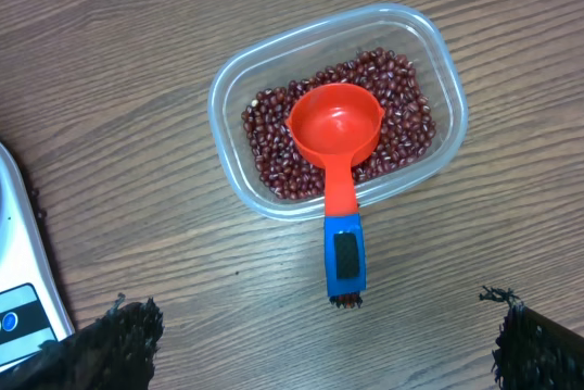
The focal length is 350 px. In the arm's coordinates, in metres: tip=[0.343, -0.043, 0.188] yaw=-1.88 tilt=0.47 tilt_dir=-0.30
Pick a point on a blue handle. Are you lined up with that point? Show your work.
Blue handle: at (344, 247)
Spot straight below the gripper: (334, 262)
Error right in the image ≈ 0.006 m
Error up in the image ≈ 0.008 m
Image right, in the arm's axes = (cos(yaw), sin(yaw)) = (cos(-1.88), sin(-1.88)) = (-0.304, -0.953)
Image up, in the arm's axes = (-sin(yaw), cos(yaw)) = (0.953, -0.304)
Move = error right × image right + error up × image up = 0.006 × (-0.304, -0.953) + 0.008 × (0.953, -0.304) = (0.006, -0.008) m
Target = tip + move = (0.343, -0.043) + (0.006, -0.008) = (0.349, -0.051) m
Length of the move = √(0.006² + (-0.008)²) = 0.010 m
Lined up (within 0.02 m)? 0.010 < 0.02, so yes
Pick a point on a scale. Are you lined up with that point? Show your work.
Scale: at (28, 318)
Spot straight below the gripper: (334, 262)
Error right in the image ≈ -0.241 m
Error up in the image ≈ -0.060 m
Image right, in the arm's axes = (cos(yaw), sin(yaw)) = (cos(-1.88), sin(-1.88)) = (-0.304, -0.953)
Image up, in the arm's axes = (-sin(yaw), cos(yaw)) = (0.953, -0.304)
Move = error right × image right + error up × image up = -0.241 × (-0.304, -0.953) + (-0.060) × (0.953, -0.304) = (0.016, 0.248) m
Target = tip + move = (0.343, -0.043) + (0.016, 0.248) = (0.359, 0.205) m
Length of the move = √(0.016² + 0.248²) = 0.249 m
Lined up (within 0.02 m)? 0.249 ≥ 0.02, so no
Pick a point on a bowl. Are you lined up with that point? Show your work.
Bowl: at (391, 26)
Spot straight below the gripper: (334, 262)
Error right in the image ≈ 0.036 m
Error up in the image ≈ 0.152 m
Image right, in the arm's axes = (cos(yaw), sin(yaw)) = (cos(-1.88), sin(-1.88)) = (-0.304, -0.953)
Image up, in the arm's axes = (-sin(yaw), cos(yaw)) = (0.953, -0.304)
Move = error right × image right + error up × image up = 0.036 × (-0.304, -0.953) + 0.152 × (0.953, -0.304) = (0.134, -0.081) m
Target = tip + move = (0.343, -0.043) + (0.134, -0.081) = (0.477, -0.124) m
Length of the move = √(0.134² + (-0.081)²) = 0.157 m
Lined up (within 0.02 m)? 0.157 ≥ 0.02, so no
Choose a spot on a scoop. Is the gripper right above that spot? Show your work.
Scoop: at (334, 117)
Spot straight below the gripper: (334, 262)
Error right in the image ≈ -0.001 m
Error up in the image ≈ 0.098 m
Image right, in the arm's axes = (cos(yaw), sin(yaw)) = (cos(-1.88), sin(-1.88)) = (-0.304, -0.953)
Image up, in the arm's axes = (-sin(yaw), cos(yaw)) = (0.953, -0.304)
Move = error right × image right + error up × image up = -0.001 × (-0.304, -0.953) + 0.098 × (0.953, -0.304) = (0.094, -0.029) m
Target = tip + move = (0.343, -0.043) + (0.094, -0.029) = (0.437, -0.072) m
Length of the move = √(0.094² + (-0.029)²) = 0.098 m
Lined up (within 0.02 m)? 0.098 ≥ 0.02, so no
